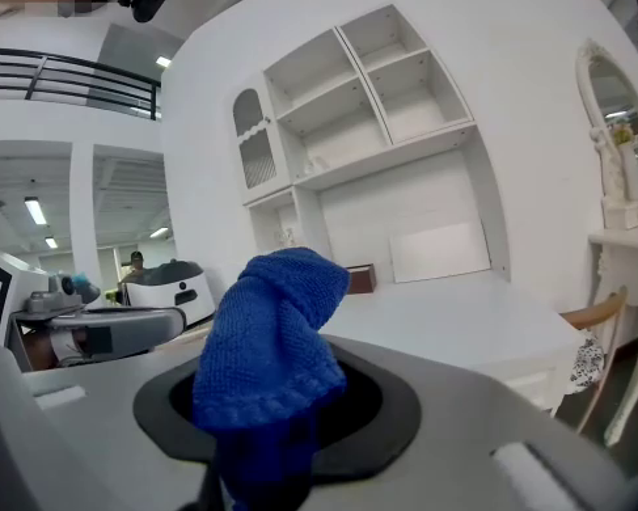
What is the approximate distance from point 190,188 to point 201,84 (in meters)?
1.015

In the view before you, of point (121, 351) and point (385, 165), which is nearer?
point (121, 351)

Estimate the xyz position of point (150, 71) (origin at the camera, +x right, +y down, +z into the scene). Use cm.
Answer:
(-277.7, -316.5, 173.2)

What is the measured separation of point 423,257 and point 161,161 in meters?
2.746

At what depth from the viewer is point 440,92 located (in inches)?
23.62

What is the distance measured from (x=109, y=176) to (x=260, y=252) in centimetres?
262.0

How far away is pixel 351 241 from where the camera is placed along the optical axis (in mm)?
984

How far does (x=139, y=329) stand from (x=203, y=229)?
158.4 cm

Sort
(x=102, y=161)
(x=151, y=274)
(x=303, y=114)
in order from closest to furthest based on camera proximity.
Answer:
1. (x=303, y=114)
2. (x=151, y=274)
3. (x=102, y=161)

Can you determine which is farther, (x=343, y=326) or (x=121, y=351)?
(x=343, y=326)

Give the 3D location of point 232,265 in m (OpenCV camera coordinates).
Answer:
(-0.626, 0.082, 1.351)

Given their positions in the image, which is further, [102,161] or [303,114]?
[102,161]

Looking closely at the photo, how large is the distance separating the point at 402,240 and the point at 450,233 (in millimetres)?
205

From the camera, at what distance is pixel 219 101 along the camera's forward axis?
1147mm

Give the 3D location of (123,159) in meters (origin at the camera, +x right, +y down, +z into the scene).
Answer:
(-2.148, -1.049, 1.377)

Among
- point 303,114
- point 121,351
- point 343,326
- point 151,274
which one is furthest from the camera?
point 151,274

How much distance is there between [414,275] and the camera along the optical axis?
0.866 metres

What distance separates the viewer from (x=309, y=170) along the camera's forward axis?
79.6 centimetres

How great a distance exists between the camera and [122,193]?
81.88 inches

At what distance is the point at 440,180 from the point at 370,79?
50.5 cm

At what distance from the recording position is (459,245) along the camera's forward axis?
0.782 metres

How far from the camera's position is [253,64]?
0.969 m

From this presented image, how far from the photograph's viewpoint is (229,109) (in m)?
0.831
